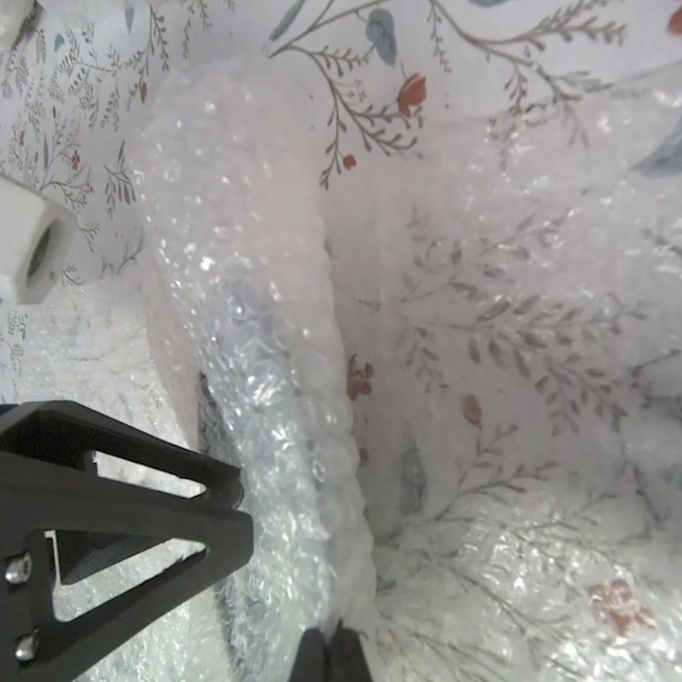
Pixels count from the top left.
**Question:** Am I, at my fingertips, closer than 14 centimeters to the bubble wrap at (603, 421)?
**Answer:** yep

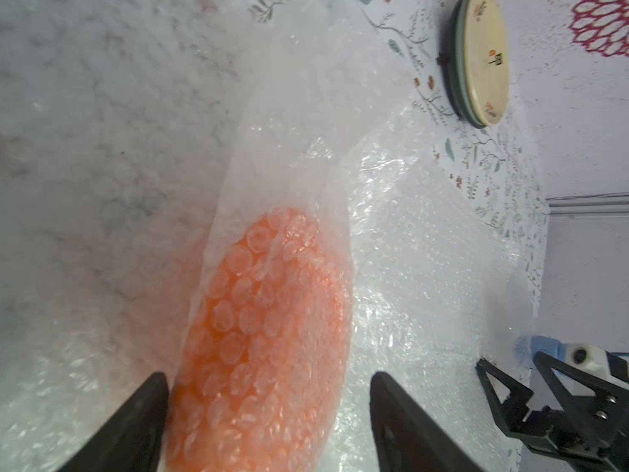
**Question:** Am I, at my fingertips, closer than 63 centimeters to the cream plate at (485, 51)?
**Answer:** yep

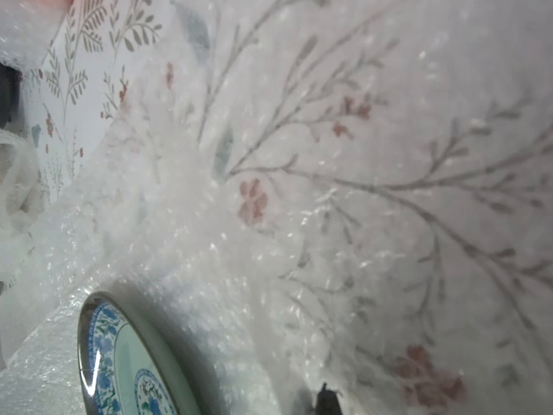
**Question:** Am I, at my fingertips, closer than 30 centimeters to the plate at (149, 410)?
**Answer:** yep

